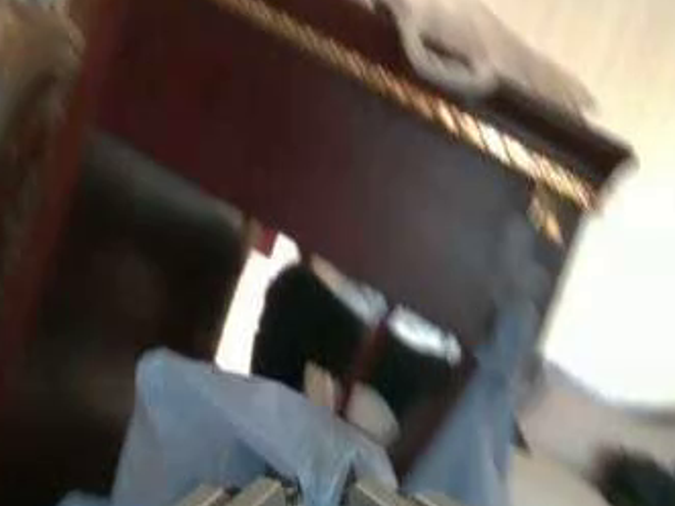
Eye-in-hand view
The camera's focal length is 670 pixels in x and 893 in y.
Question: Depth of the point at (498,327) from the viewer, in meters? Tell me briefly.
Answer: Estimated at 0.562 m.

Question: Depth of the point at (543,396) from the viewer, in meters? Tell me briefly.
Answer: Estimated at 2.529 m.

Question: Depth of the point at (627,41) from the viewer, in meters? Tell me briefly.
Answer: Estimated at 2.509 m.

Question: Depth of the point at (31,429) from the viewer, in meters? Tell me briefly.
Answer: Estimated at 0.623 m.

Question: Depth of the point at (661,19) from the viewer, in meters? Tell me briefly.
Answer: Estimated at 2.493 m.

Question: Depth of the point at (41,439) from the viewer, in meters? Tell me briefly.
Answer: Estimated at 0.644 m.

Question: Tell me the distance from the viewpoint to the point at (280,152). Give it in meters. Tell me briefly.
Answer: Depth: 0.588 m.

